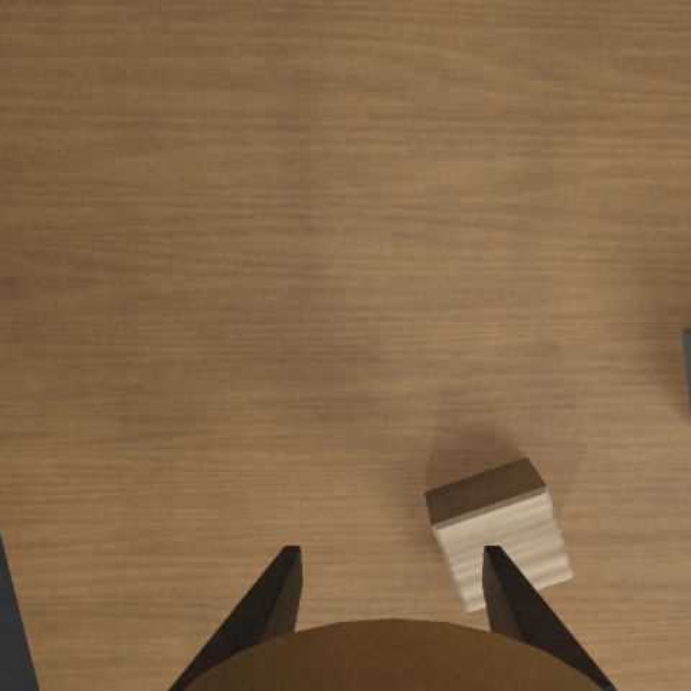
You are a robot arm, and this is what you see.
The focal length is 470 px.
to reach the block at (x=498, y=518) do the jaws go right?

yes

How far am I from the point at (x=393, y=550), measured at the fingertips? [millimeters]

44 millimeters

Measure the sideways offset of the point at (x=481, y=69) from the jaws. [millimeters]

right by 25 millimeters

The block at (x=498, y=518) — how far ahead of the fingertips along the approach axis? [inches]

0.7 inches

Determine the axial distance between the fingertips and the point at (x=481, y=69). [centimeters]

3.5 centimeters

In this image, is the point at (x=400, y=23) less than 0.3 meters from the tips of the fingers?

yes

